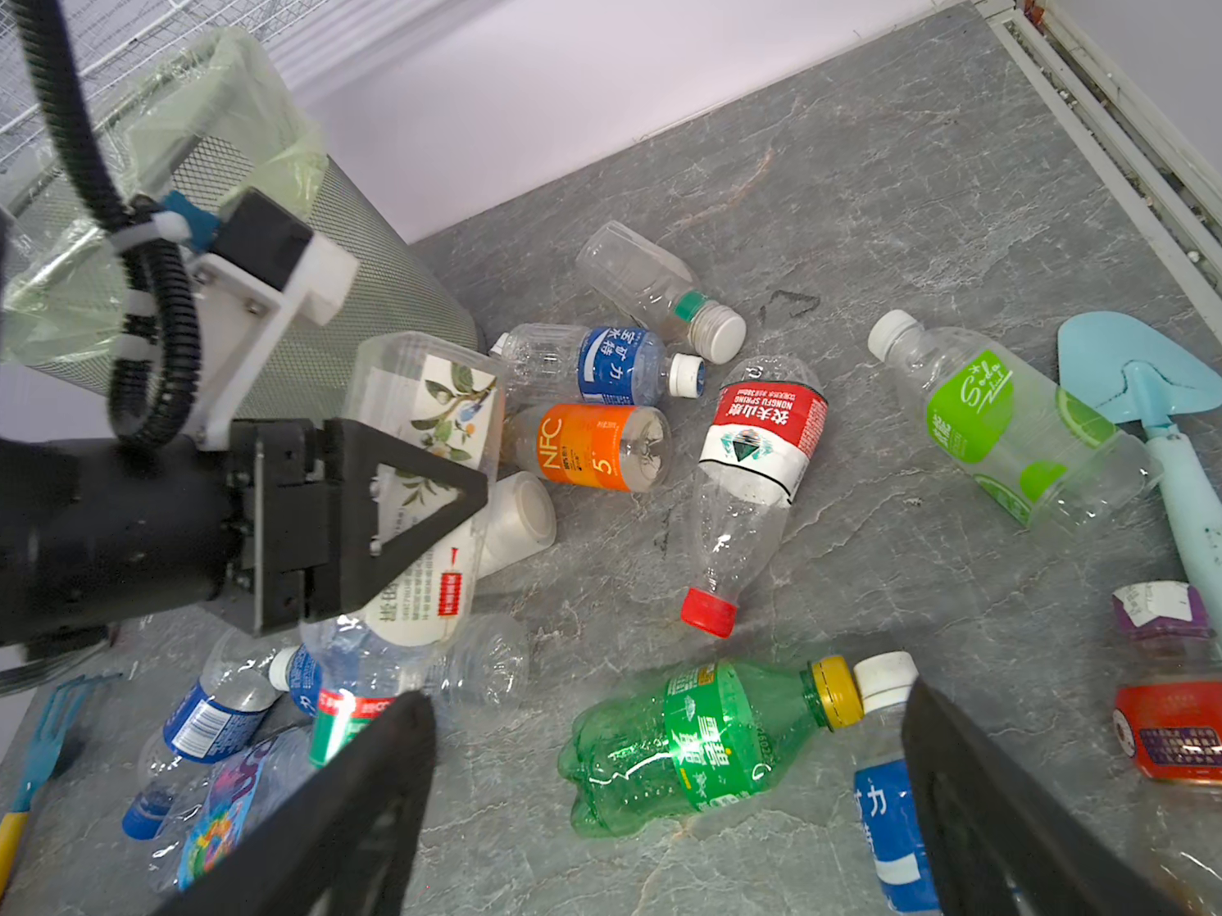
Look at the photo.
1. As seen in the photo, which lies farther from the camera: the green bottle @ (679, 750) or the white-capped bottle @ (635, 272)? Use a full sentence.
Measured from the camera, the farther of the green bottle @ (679, 750) and the white-capped bottle @ (635, 272) is the white-capped bottle.
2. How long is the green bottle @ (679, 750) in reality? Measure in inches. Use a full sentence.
The length of the green bottle @ (679, 750) is about 6.1 in.
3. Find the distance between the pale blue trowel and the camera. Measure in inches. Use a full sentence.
The distance from the camera to the pale blue trowel is 11.9 in.
